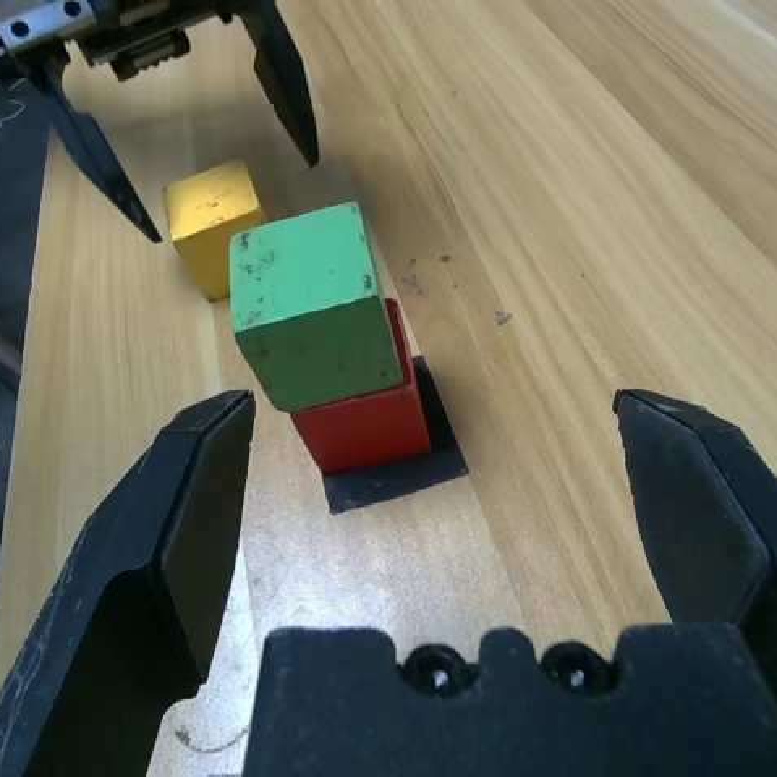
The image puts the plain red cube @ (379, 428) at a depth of 0.21 m.
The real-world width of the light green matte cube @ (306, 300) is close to 0.04 m.
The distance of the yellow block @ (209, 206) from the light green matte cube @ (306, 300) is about 0.13 m.
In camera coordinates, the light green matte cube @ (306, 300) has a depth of 0.17 m.
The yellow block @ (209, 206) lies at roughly 0.27 m from the camera.
